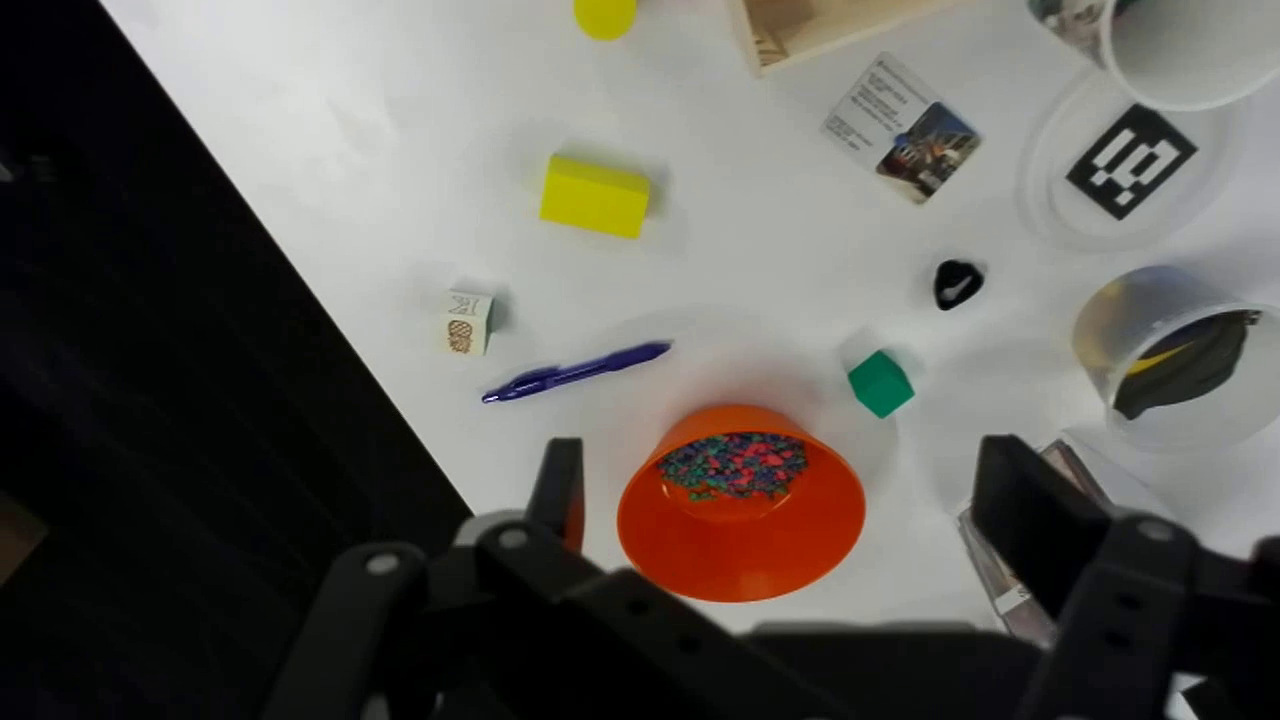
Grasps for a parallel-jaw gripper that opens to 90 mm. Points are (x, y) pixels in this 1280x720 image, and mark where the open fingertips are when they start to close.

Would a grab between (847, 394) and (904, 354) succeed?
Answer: Yes

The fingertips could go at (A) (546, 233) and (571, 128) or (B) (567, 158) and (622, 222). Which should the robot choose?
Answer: A

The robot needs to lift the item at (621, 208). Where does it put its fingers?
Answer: [[588, 249], [604, 127]]

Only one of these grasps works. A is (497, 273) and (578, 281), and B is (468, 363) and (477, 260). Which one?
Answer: B

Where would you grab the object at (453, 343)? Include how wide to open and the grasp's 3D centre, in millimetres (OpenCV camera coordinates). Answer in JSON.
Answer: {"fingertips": [[429, 308], [508, 319]], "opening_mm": 52, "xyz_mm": [-116, -34, 484]}

